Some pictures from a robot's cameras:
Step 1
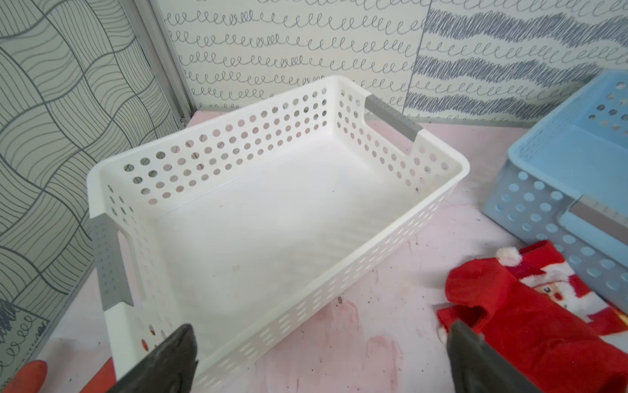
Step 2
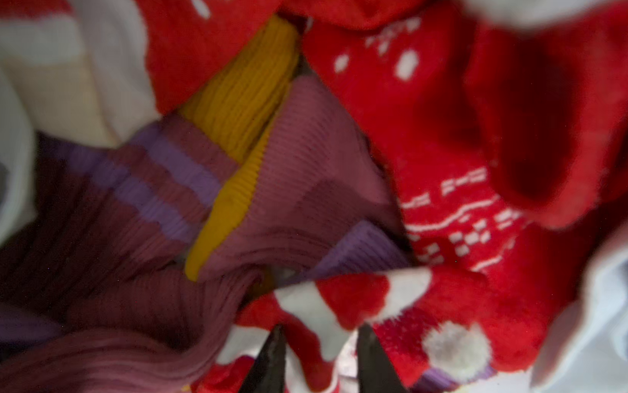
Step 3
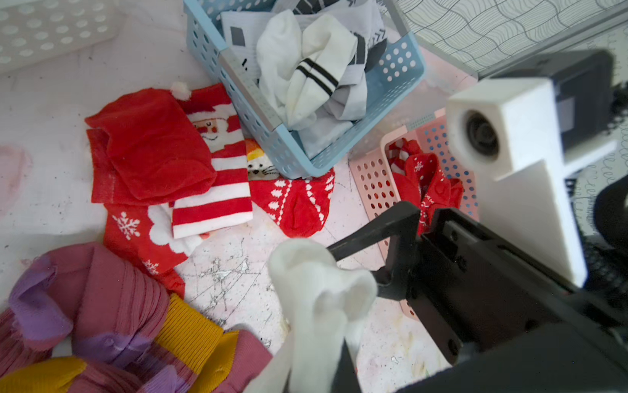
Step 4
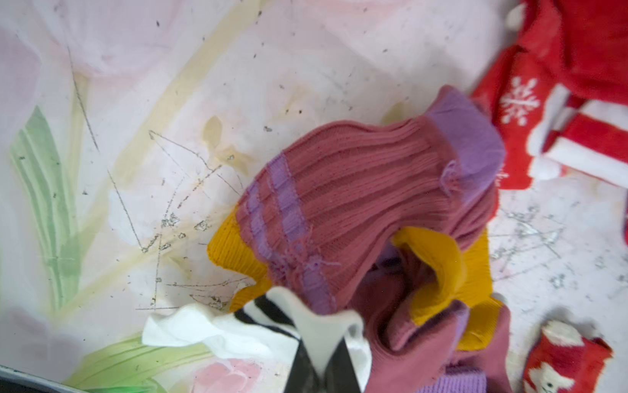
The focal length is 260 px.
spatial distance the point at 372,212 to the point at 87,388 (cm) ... 26.5
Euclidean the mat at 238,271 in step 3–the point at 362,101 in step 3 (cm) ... 26.1
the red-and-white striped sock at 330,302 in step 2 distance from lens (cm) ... 8.8
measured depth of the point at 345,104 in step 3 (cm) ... 35.1
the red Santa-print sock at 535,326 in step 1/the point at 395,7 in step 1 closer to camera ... red Santa-print sock at 535,326 in step 1
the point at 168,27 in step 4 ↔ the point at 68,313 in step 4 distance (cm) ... 19.7
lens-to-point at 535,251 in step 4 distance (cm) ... 20.6
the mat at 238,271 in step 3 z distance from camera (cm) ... 30.7
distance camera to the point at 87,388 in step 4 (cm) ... 21.1
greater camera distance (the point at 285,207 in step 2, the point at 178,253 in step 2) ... point at 178,253 in step 2
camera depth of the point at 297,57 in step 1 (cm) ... 39.6
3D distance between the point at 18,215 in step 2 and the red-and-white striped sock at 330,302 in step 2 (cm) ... 8.7
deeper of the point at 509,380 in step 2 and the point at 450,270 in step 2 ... point at 509,380 in step 2
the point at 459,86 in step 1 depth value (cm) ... 39.8
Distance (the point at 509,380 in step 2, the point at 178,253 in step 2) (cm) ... 21.1
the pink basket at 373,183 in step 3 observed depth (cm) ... 37.6
